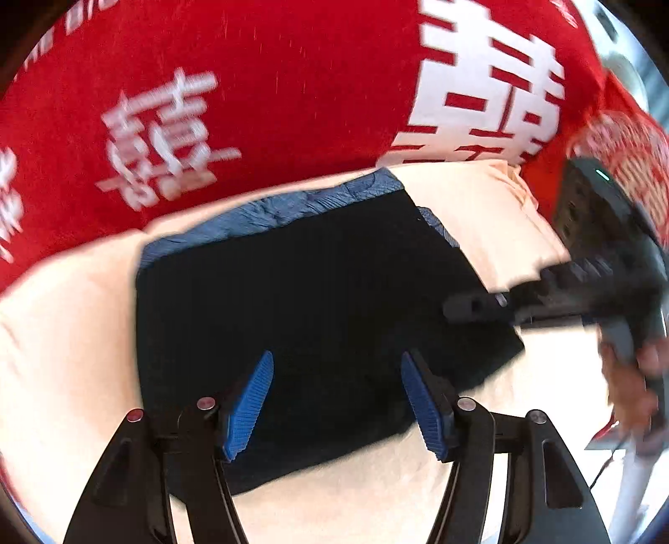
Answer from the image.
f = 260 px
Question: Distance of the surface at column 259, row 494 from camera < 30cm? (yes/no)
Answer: Yes.

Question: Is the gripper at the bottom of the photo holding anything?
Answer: No, its blue-tipped jaws are open and nothing is gripped between them.

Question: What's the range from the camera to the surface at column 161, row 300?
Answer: Somewhere near 19.3cm.

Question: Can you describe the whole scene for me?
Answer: A dark folded garment with a blue-grey band lies on a pale peach cloth, with red fabric bearing white character designs behind it. An open gripper with blue pads reaches in from the bottom. At the right, a hand holds another black gripper device whose tip is at the garment.

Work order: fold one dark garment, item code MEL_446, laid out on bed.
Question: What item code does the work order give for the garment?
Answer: The item code for the garment is MEL_446.

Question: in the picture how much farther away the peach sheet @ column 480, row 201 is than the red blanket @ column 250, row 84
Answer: 14.2cm more distance.

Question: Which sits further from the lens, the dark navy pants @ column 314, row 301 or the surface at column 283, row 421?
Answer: The more distant is the dark navy pants @ column 314, row 301.

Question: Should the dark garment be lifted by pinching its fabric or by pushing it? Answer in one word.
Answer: Pinching

